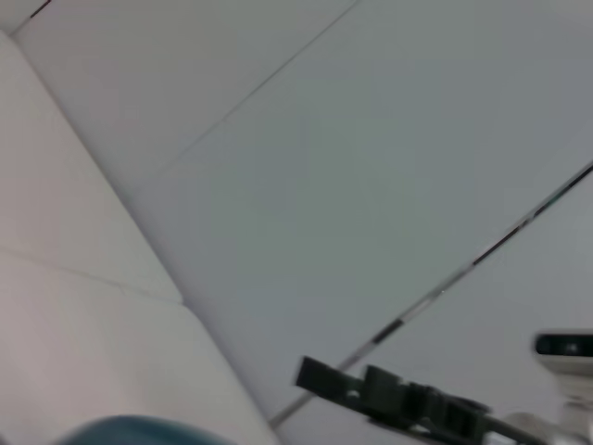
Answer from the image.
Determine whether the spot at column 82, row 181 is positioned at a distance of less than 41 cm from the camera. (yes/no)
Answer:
No.
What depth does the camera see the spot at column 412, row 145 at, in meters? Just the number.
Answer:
0.733
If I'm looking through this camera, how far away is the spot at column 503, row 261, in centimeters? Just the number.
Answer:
67.1
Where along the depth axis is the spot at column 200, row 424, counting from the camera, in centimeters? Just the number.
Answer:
51.8
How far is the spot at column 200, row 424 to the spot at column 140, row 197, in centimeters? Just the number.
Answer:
40.5
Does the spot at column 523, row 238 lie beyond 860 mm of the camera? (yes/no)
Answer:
No.
